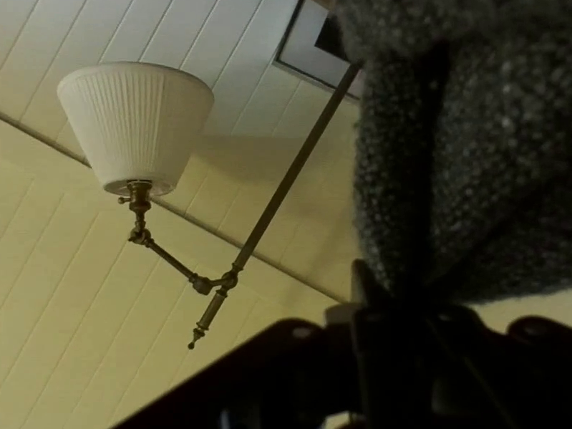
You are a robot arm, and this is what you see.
Find the depth of the surface at 456,261. Tell me briefly. Close to 129 mm.
Find the depth of the surface at 492,333. Tell me briefly. Close to 118 mm.
Find the depth of the surface at 288,116. Tell me briefly. Close to 1171 mm.
Find the depth of the surface at 199,201. Tell me briefly. Close to 1168 mm.
